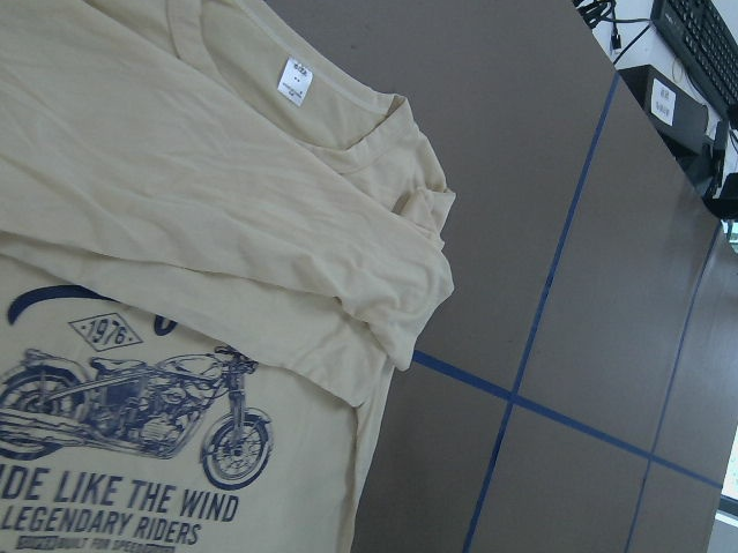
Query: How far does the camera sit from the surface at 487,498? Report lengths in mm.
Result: The depth is 546 millimeters.
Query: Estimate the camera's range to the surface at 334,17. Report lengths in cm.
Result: Its depth is about 37.2 centimeters.
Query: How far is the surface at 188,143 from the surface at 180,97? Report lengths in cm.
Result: Close to 2.6 centimeters.
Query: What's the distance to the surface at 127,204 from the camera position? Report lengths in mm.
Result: Its depth is about 292 millimeters.
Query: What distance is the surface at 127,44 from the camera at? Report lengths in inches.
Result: The surface at 127,44 sits about 11.3 inches away.
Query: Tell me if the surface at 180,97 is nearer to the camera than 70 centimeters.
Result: yes
